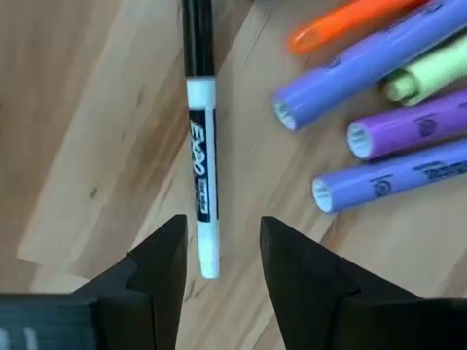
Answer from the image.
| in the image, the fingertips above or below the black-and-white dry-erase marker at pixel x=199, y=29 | below |
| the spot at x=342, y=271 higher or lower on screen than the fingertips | lower |
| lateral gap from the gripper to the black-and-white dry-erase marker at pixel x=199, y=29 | 10 millimeters to the left |
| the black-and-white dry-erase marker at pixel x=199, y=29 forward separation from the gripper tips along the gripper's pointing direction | 30 millimeters |
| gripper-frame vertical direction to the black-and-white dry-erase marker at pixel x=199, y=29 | up |
